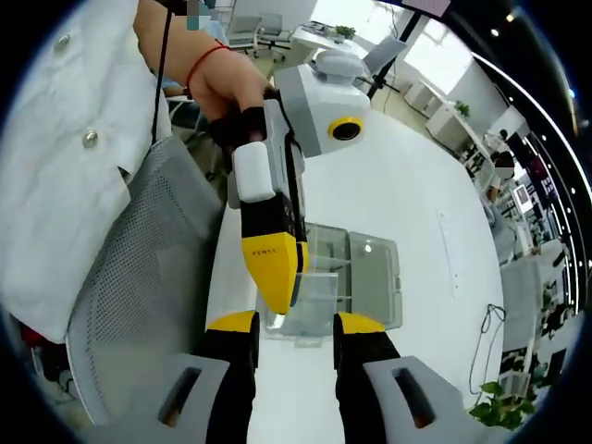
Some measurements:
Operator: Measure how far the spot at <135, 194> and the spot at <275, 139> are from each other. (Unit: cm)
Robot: approx. 15.9 cm
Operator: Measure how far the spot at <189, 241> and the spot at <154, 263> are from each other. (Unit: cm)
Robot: approx. 6.9 cm
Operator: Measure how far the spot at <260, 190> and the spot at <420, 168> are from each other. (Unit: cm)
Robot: approx. 68.3 cm
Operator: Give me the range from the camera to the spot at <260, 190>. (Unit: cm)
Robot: approx. 10.5 cm
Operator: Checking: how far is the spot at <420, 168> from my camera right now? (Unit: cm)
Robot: approx. 57.5 cm
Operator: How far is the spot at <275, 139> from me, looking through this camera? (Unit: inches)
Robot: approx. 4.4 in
